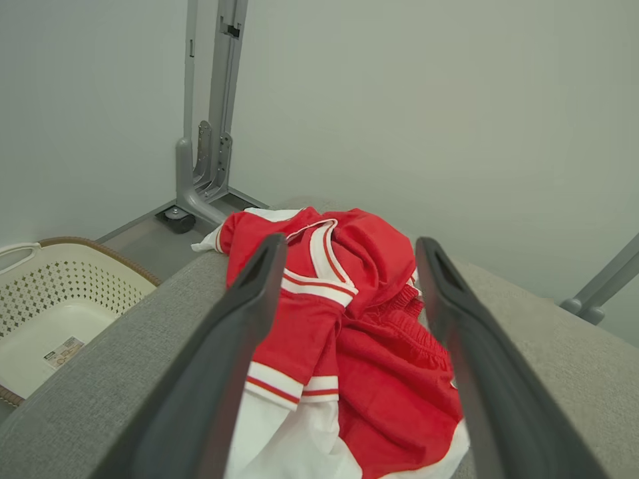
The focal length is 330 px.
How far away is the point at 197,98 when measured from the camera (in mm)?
665

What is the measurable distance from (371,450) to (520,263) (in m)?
0.587

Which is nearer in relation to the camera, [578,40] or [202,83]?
[578,40]

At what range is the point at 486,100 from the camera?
0.506 m

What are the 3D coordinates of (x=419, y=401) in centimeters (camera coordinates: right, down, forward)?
(7.1, 11.6, 23.0)

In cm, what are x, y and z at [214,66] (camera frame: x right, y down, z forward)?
(-20.0, -33.1, 61.8)

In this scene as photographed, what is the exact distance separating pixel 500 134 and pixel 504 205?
0.456 ft

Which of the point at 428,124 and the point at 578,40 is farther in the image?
the point at 428,124

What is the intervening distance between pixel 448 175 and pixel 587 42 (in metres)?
0.278

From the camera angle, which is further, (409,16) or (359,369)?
(409,16)

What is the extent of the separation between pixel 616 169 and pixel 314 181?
1.782 feet

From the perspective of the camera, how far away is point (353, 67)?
0.542m

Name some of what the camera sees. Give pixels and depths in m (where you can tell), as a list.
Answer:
- garment (355,332): 0.244 m
- cream laundry basket (27,313)

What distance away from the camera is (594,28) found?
401 mm

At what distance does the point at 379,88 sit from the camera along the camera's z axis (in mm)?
548

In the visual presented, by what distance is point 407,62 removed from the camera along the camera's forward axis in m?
0.511

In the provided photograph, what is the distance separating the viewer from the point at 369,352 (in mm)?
233

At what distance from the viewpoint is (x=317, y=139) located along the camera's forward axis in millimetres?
639
